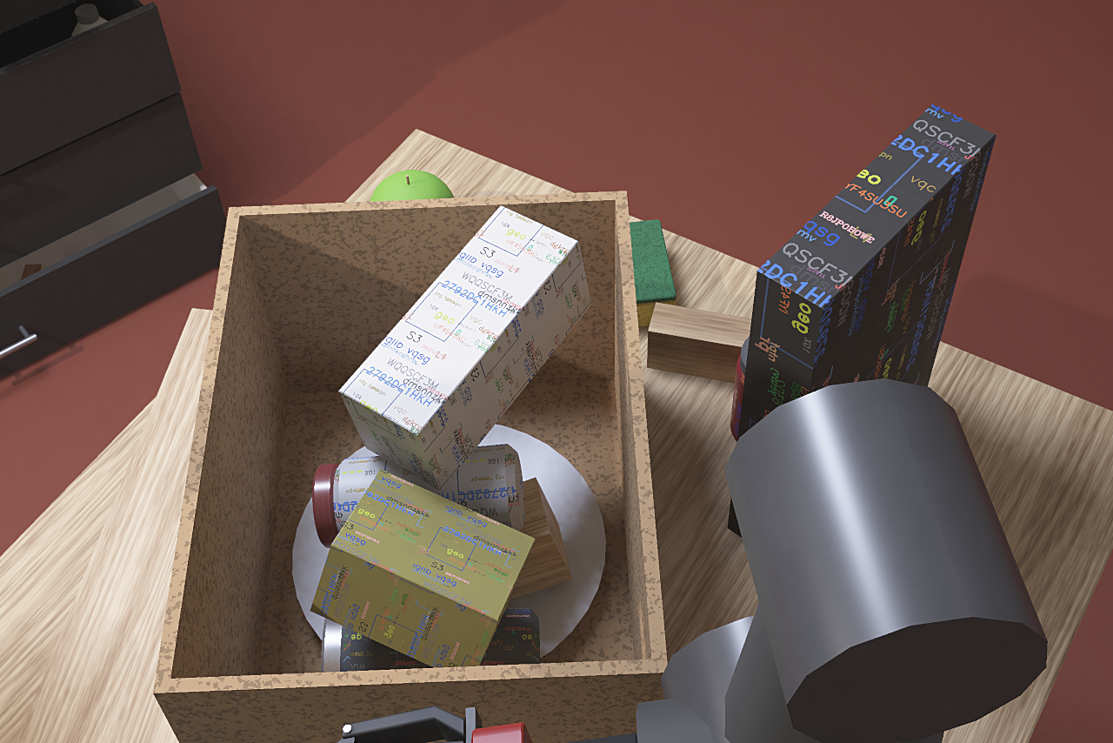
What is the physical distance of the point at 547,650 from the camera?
108.0 cm

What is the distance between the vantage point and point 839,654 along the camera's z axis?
1.830ft

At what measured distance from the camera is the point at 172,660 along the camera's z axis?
86.5 cm

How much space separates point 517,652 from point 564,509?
7.30 inches

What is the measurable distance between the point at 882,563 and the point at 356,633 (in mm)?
520

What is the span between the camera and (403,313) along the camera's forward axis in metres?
1.189

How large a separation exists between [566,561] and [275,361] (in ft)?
0.994

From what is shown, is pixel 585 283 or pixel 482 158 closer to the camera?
pixel 585 283

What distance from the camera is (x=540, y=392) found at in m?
1.259

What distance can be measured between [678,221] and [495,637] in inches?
57.82

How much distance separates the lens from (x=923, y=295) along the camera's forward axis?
1.077 meters

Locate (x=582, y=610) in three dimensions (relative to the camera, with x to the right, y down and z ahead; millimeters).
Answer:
(19, 180, 1101)

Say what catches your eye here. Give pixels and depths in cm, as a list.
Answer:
- block (696, 342): 123.7 cm

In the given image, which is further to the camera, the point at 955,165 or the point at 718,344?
the point at 718,344

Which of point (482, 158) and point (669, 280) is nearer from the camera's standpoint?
point (669, 280)

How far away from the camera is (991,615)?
554 mm

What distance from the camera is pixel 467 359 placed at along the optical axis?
0.978 m

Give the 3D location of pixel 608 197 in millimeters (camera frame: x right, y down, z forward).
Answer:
(39, -131, 1099)
